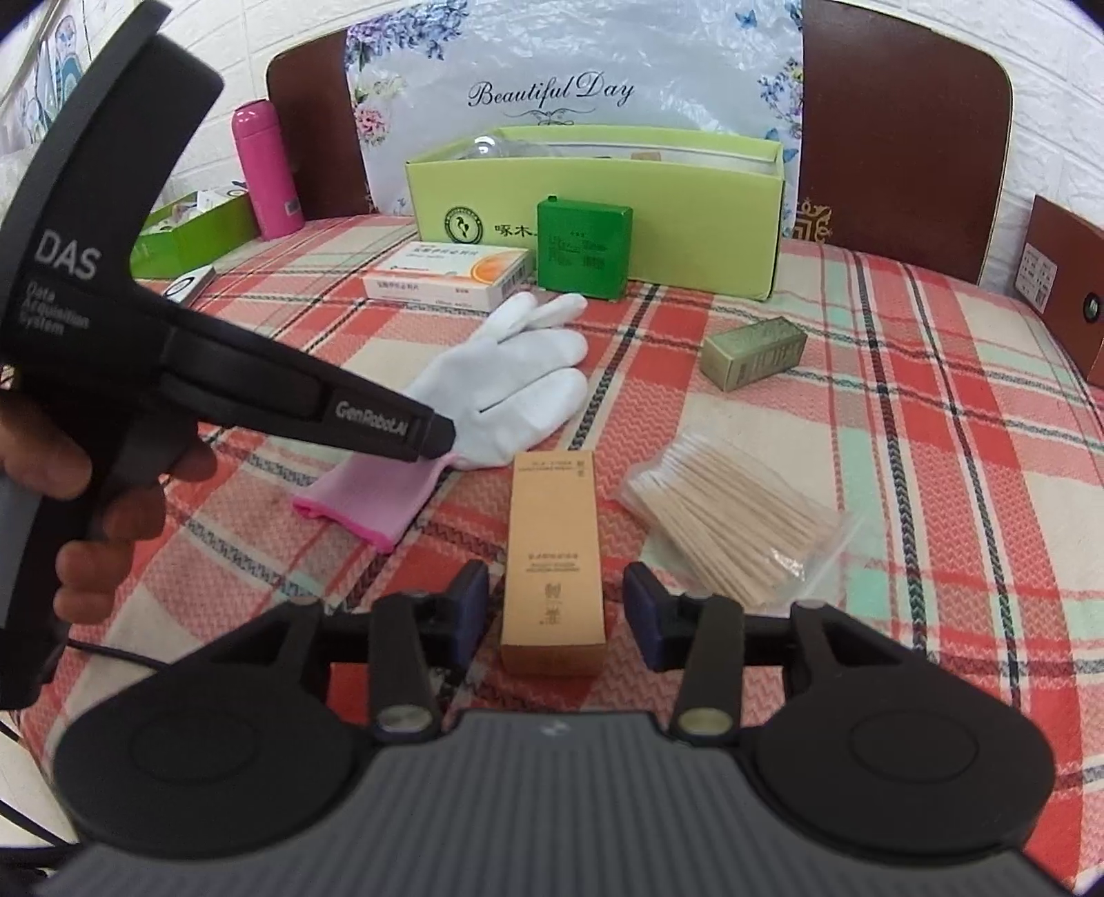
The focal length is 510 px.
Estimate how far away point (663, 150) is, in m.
0.399
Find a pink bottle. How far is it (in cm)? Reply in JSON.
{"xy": [254, 125], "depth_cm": 46.0}
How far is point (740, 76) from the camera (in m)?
0.340
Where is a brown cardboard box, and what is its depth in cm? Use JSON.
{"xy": [553, 618], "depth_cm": 12.5}
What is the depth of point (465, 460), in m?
0.217
